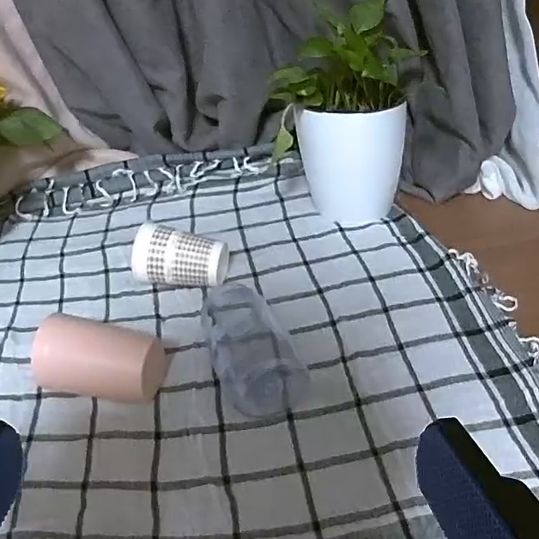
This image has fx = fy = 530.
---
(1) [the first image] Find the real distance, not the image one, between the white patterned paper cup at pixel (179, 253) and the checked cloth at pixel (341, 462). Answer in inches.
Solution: 11.1 inches
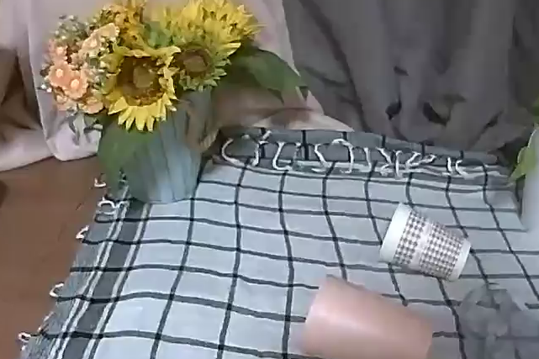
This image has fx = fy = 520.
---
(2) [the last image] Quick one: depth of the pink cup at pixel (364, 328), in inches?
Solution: 16.8 inches
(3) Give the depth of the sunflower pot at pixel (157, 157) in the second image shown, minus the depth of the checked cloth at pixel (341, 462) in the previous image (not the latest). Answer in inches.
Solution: 10.1 inches
